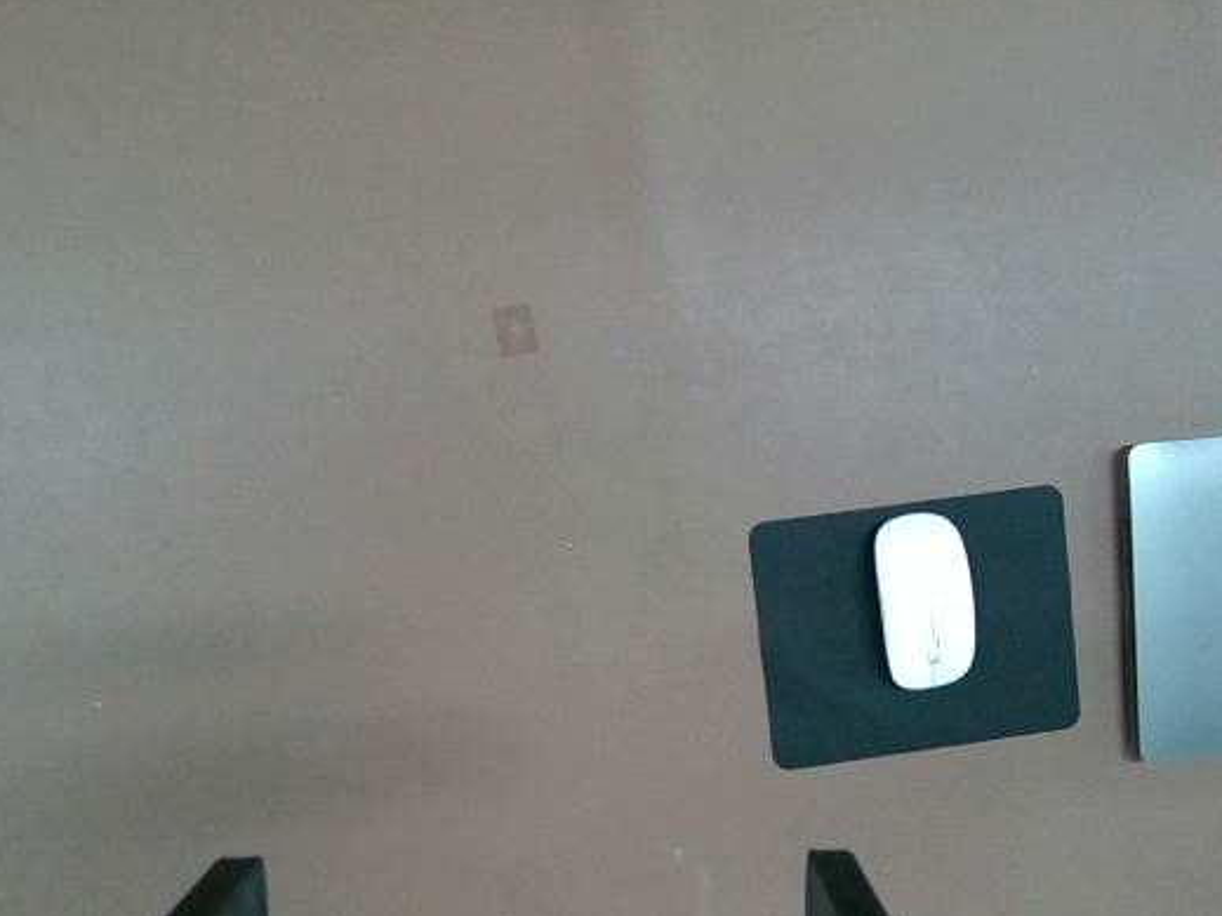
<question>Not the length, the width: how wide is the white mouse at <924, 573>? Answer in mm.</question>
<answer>58 millimetres.</answer>
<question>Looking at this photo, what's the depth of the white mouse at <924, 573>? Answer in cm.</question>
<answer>57.6 centimetres.</answer>
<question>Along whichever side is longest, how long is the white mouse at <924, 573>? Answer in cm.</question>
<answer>11.3 centimetres.</answer>
